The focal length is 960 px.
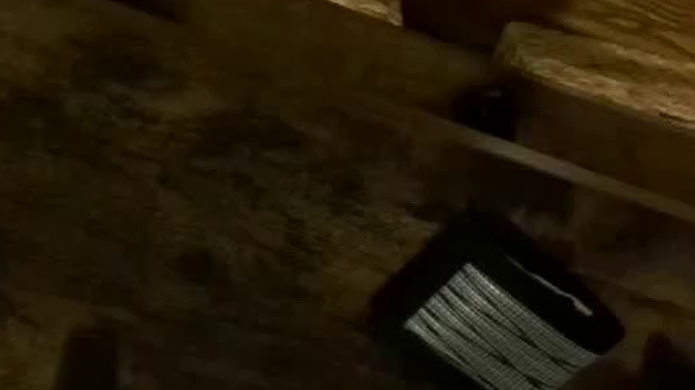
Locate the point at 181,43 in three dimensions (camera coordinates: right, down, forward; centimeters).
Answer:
(-9.4, -8.5, 54.3)

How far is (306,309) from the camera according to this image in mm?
592

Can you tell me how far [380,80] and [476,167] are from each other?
1.205 ft

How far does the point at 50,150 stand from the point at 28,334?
13.2 centimetres

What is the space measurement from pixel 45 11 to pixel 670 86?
764 mm

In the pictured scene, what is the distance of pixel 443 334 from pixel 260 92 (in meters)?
0.17

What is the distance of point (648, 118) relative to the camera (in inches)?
34.06

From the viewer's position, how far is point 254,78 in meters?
0.55

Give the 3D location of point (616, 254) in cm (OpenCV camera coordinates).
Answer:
(14.8, 3.5, 56.8)

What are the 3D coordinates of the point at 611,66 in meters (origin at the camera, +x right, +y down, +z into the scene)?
(0.273, -0.133, 1.093)

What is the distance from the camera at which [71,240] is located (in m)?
0.59

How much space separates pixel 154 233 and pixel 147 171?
40 millimetres

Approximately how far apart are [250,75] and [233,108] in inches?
0.84

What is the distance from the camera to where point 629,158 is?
34.64 inches

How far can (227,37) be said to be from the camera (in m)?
0.91

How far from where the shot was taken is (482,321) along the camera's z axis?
0.56m

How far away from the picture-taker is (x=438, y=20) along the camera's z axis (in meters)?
1.32

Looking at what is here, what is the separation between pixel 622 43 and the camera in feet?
4.31
